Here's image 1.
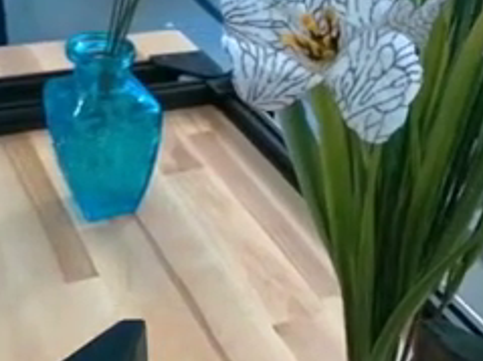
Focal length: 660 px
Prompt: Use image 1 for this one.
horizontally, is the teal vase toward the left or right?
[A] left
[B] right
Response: A

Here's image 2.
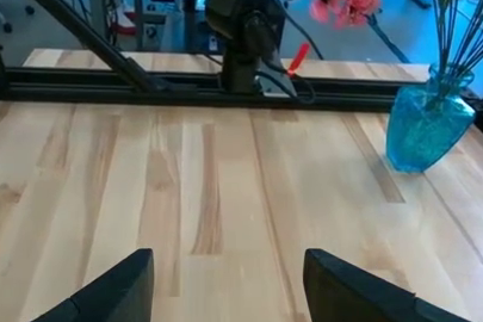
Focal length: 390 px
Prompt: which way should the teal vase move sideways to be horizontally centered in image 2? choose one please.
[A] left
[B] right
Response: A

